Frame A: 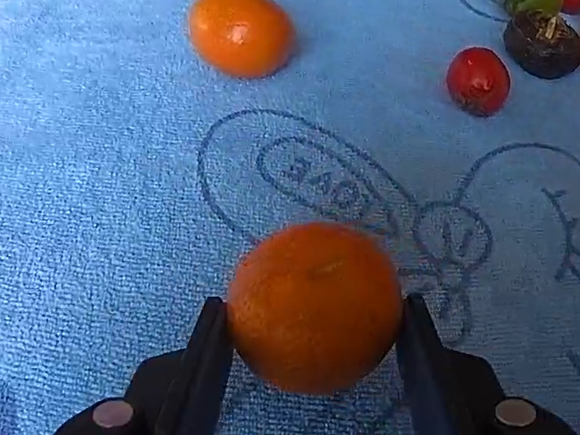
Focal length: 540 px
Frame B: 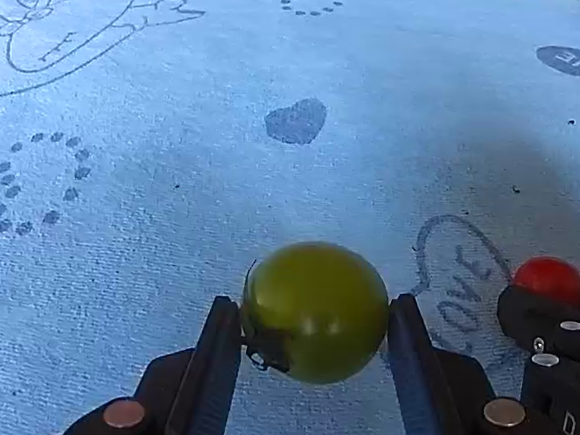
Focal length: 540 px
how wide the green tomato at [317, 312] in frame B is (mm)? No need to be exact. 33 mm
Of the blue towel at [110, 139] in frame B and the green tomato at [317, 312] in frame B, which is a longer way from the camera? the blue towel
